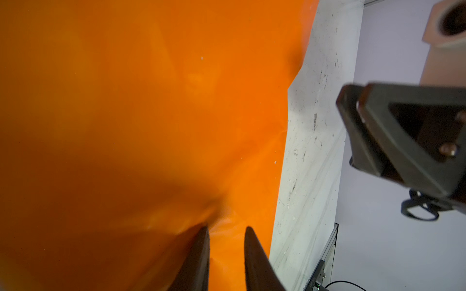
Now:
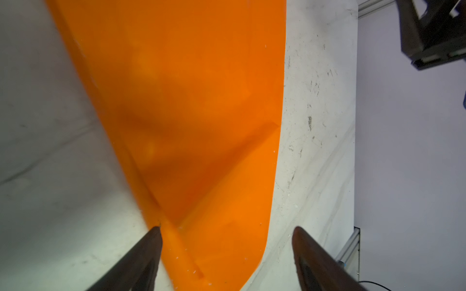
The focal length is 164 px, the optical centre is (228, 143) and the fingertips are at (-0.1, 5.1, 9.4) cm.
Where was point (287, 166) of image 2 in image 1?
[290, 174]
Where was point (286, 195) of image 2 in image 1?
[286, 209]
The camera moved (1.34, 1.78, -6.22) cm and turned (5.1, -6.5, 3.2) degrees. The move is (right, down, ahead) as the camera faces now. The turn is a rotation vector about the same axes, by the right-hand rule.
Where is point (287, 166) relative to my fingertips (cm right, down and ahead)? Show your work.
Same point in image 1: (290, 174)
Lens distortion: small
With the camera's turn undone = (290, 174) rotated by (-5.1, 6.5, -3.2) degrees = (316, 187)
Shift in x = 316 − 287 = 29 px
Pixels from centre = 316 − 228 = 88 px
Depth = (focal length × move right − pixels from centre × move ahead) ÷ shift = (164 × 1.34 − 88 × (-6.22)) ÷ 29 = (219.76 − (-547.36)) ÷ 29 = 767.12 ÷ 29 = 26.5 cm
Right of the camera ≈ 9.4 cm
Down from the camera ≈ 3.4 cm
Offset = (right, down, depth) − fingertips = (9.4, 3.4, 26.5) − (-0.1, 5.1, 9.4) = (9.5, -1.7, 17.1) cm
Between the fingers? no
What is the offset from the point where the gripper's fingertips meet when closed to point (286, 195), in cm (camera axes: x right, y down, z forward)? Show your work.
Same point in image 1: (286, 209)
Lens distortion: small
With the camera's turn undone = (286, 209) rotated by (-5.1, 6.5, -3.2) degrees = (315, 226)
Shift in y = 226 − 195 = 31 px
Pixels from centre = 226 − 143 = 83 px
Depth = (focal length × move down − pixels from centre × move ahead) ÷ shift = (164 × 1.78 − 83 × (-6.22)) ÷ 31 = (291.92 − (-516.26)) ÷ 31 = 808.18 ÷ 31 = 26.1 cm
Right of the camera ≈ 9.2 cm
Down from the camera ≈ 7.8 cm
Offset = (right, down, depth) − fingertips = (9.2, 7.8, 26.1) − (-0.1, 5.1, 9.4) = (9.3, 2.7, 16.7) cm
Between the fingers? no
